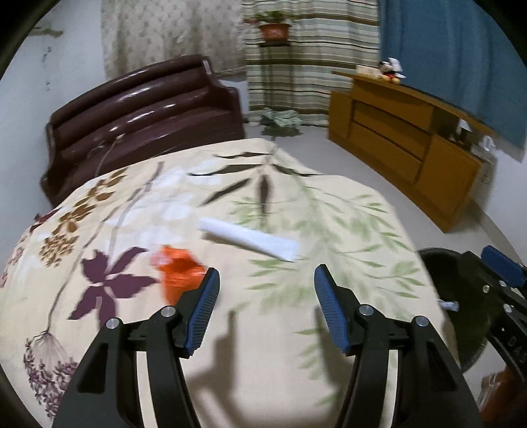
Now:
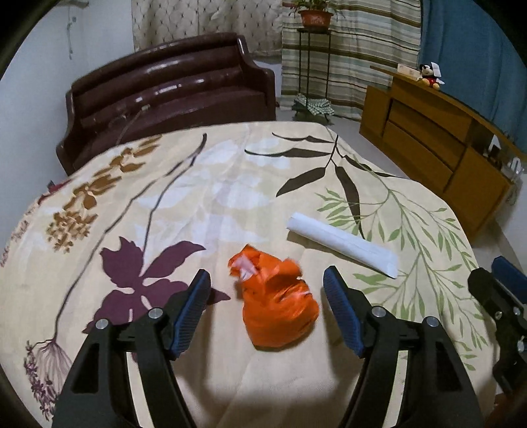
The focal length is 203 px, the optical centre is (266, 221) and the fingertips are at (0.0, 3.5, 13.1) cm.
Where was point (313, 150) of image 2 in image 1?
[246, 164]
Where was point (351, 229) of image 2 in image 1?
[254, 225]
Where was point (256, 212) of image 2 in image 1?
[184, 221]
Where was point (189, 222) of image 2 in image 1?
[138, 234]
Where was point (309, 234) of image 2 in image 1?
[215, 232]
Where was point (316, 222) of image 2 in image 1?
[222, 222]
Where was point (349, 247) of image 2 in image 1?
[247, 239]
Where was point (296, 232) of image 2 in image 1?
[207, 232]
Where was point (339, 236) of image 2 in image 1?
[239, 232]
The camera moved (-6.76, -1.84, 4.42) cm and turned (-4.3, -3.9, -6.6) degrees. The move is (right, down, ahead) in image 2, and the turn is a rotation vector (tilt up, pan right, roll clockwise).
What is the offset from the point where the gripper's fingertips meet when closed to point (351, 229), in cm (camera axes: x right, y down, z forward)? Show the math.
Match in image 1: (254, 225)
Lens distortion: small
Corrected for the turn = (254, 225) rotated by (4.3, 3.9, 6.6) degrees = (268, 209)
Disparity in x = 268 - 351 = -83 px
Pixels from centre = 268 - 266 = 2 px
Depth = (focal length * move right - pixels from centre * move ahead) / disparity = (203 * (-6.76) - 2 * 4.42) / (-83) = (-1372.28 - 8.84) / (-83) = -1381.12 / (-83) = 16.6 cm
Right of the camera: about 7.4 cm
Down from the camera: about 0.7 cm
Offset = (right, down, depth) - fingertips = (7.4, 0.7, 16.6) - (0.0, 3.5, 13.1) = (7.4, -2.8, 3.5) cm
Would closing now pinch that exact spot? no
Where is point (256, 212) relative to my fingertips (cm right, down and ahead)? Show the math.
Match in image 1: (184, 221)
Lens distortion: too large to triangulate
Depth: about 17.5 cm
Right of the camera = (x - centre x) * depth / focal length = (256 - 266) * 17.5 / 203 = -0.9 cm
Down from the camera = (y - centre y) * depth / focal length = (212 - 221) * 17.5 / 203 = -0.8 cm
Offset = (right, down, depth) - fingertips = (-0.9, -0.8, 17.5) - (0.0, 3.5, 13.1) = (-0.9, -4.3, 4.4) cm
Would closing now pinch that exact spot? no
